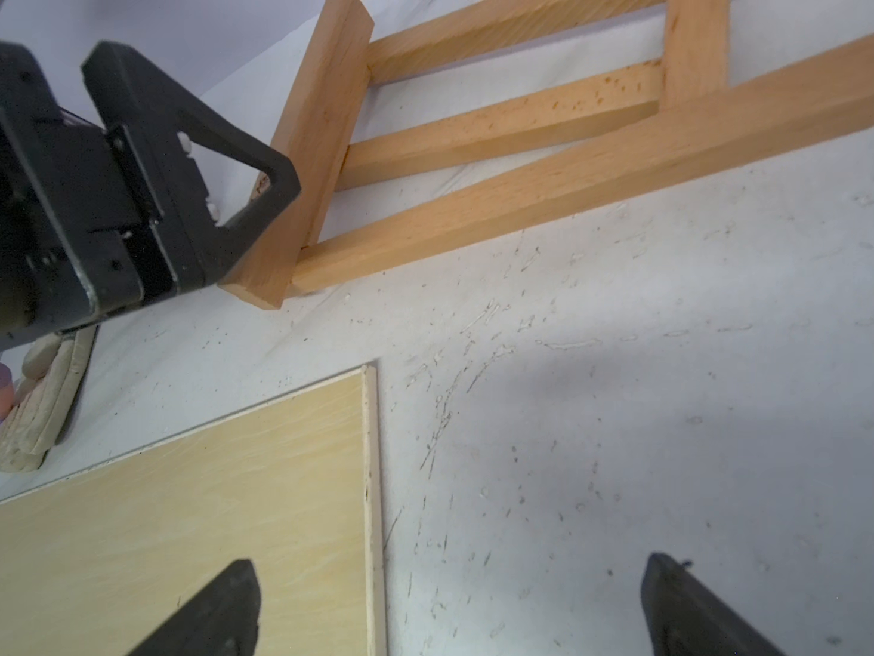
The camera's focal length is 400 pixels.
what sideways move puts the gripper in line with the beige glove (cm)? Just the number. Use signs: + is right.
-35.4

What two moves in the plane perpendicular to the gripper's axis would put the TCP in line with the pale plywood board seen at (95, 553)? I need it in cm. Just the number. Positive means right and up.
-23.0, -14.1

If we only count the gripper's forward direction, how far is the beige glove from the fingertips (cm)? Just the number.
20.0

